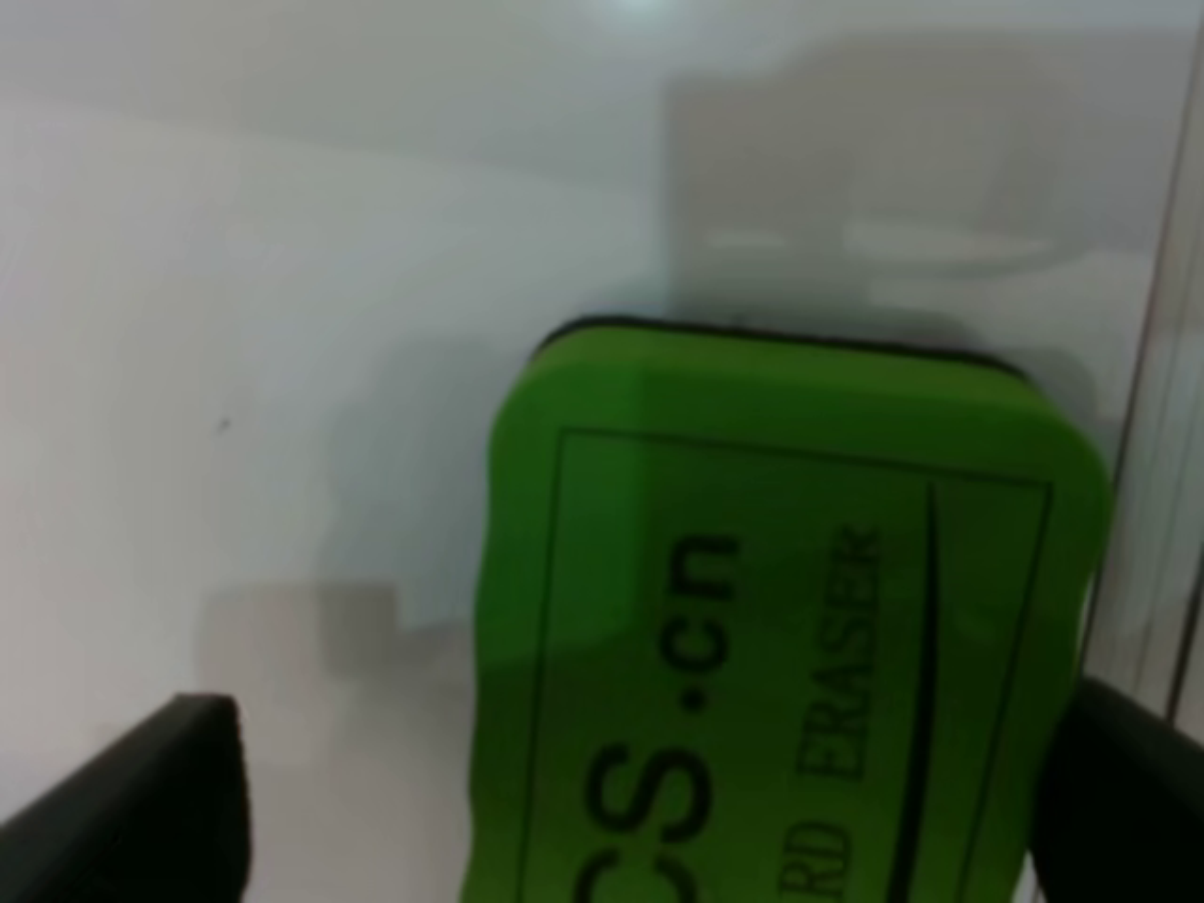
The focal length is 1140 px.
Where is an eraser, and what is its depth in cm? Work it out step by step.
Pixel: (792, 659)
Endpoints: (477, 604), (1077, 657)
Size in pixels = √((1077 - 477)² + (657 - 604)²) = 602 px
Physical size ≈ 6.1 cm
Depth = focal length · physical size / size in pixels = 1140 · 6.1 / 602 = 11.6 cm
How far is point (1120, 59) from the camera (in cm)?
12.9
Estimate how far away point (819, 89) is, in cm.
13.3
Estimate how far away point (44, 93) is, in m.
0.14
